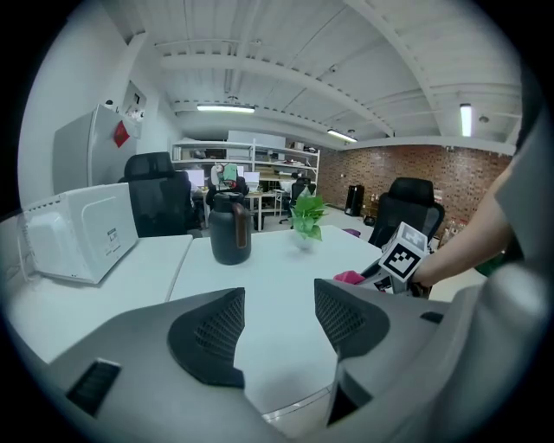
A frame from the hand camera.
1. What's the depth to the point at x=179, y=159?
In this image, the depth of the point at x=179, y=159 is roughly 2.40 m.
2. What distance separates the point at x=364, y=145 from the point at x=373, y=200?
The 3D distance between the point at x=364, y=145 and the point at x=373, y=200 comes to 2.02 m.
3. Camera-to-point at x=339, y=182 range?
The estimated depth of the point at x=339, y=182 from the camera is 5.06 m.
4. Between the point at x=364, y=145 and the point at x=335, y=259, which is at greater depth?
In terms of distance to the camera, between the point at x=364, y=145 and the point at x=335, y=259 the larger belongs to the point at x=364, y=145.
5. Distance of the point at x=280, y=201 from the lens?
The point at x=280, y=201 is at a depth of 3.53 m.
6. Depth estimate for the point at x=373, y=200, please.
Relative to the camera, the point at x=373, y=200 sits at a depth of 3.95 m.
